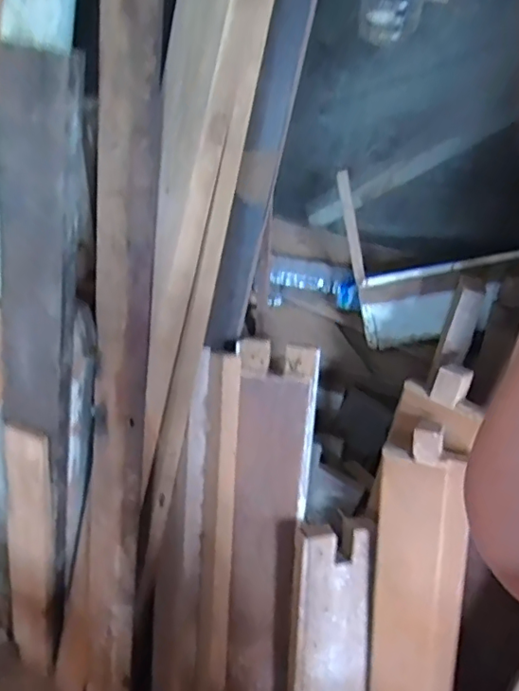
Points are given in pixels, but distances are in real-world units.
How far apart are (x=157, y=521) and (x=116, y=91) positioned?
0.69m

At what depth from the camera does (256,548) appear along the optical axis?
1.01 meters

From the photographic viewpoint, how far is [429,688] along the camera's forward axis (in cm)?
95.5

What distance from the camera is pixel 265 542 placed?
3.301 ft

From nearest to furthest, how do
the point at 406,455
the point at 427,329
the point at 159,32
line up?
the point at 159,32
the point at 406,455
the point at 427,329

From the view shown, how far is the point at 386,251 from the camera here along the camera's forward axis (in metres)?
1.15

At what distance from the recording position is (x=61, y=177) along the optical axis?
75.1 cm

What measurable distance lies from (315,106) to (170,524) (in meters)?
0.79

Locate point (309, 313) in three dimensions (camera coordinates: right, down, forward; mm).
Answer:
(105, -67, 1172)

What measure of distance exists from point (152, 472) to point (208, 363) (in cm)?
21.9

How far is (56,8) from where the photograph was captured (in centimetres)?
77.6

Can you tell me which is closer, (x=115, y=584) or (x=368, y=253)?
(x=115, y=584)

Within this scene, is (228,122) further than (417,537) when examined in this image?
No

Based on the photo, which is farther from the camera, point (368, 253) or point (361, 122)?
point (368, 253)

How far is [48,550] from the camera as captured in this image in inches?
41.39

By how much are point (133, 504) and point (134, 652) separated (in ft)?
1.04

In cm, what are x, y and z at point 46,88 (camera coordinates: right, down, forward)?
(-27.0, -32.7, 69.8)

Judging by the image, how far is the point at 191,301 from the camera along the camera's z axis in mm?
860

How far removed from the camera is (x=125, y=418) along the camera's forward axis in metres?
0.88

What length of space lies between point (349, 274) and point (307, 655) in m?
0.71

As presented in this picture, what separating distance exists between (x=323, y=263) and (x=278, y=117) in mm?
335

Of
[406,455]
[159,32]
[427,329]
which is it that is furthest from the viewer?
[427,329]

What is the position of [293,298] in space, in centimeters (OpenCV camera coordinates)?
(7.1, -9.8, 116.6)
